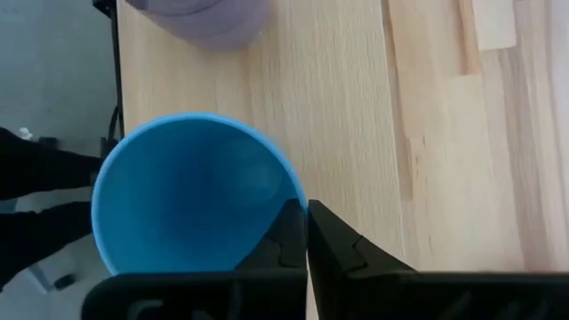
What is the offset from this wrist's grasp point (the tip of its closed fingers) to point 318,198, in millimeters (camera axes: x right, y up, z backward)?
(15, -7, -92)

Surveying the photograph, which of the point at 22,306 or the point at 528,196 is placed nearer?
the point at 528,196

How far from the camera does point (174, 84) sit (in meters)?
0.211

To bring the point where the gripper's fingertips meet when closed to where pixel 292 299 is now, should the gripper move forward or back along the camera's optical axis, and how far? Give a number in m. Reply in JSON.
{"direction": "back", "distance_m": 0.073}

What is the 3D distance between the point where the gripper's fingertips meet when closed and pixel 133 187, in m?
0.073

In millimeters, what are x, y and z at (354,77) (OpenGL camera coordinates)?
(50, 59, -200)

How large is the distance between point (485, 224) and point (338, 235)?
13.08 inches

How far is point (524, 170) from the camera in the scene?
1.052 ft

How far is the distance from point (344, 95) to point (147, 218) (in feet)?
0.476

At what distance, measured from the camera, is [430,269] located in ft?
1.075

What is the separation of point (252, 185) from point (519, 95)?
33.5cm

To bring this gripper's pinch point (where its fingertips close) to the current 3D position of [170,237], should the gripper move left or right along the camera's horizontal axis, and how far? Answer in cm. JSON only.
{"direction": "left", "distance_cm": 6.3}

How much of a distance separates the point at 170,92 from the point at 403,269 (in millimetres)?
200

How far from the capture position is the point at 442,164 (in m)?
0.330

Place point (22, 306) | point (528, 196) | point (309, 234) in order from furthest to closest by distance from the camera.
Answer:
1. point (22, 306)
2. point (528, 196)
3. point (309, 234)

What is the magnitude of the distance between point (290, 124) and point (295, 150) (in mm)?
19

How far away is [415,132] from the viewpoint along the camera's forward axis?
1.094 ft

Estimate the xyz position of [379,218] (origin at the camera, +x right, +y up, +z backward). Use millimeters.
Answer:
(66, -38, -197)

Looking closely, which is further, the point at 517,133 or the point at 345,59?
the point at 517,133

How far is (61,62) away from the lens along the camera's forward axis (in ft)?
4.096

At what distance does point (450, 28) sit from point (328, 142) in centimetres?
25.4

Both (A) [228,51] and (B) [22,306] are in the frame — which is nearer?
(A) [228,51]

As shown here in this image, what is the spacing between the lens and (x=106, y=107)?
4.001 ft

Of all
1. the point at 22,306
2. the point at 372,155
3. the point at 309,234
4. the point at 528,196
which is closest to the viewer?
the point at 309,234

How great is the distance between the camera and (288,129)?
0.203 meters

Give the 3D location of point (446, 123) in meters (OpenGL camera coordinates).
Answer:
(0.190, 0.045, -0.330)

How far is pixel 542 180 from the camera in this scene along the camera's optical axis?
319 millimetres
